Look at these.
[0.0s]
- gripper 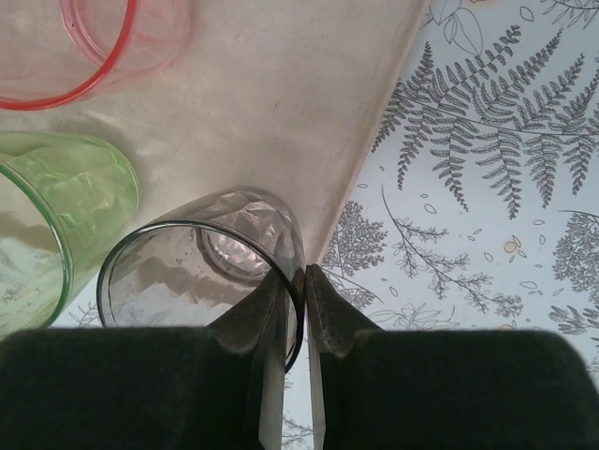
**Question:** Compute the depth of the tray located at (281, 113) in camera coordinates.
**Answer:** 199 mm

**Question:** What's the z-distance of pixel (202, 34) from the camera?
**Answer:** 185 mm

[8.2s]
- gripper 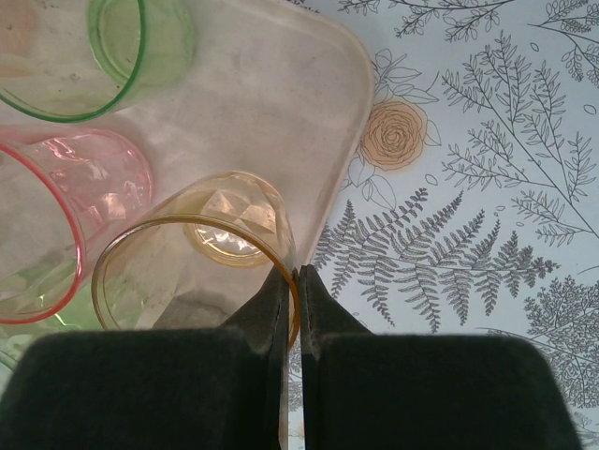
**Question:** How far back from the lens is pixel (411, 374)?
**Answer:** 33 mm

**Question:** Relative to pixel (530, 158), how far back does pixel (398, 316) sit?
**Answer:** 43 mm

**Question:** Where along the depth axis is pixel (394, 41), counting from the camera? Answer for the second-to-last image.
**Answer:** 185 mm

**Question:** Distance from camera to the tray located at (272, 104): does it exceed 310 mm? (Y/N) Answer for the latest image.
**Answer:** N

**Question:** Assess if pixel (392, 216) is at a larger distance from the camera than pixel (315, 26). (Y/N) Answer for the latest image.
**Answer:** Y

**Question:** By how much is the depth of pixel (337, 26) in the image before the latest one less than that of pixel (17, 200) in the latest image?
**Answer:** 53 mm

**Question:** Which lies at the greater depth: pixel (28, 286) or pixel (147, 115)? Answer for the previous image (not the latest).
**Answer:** pixel (147, 115)

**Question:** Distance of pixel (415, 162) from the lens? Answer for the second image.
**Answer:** 215 mm

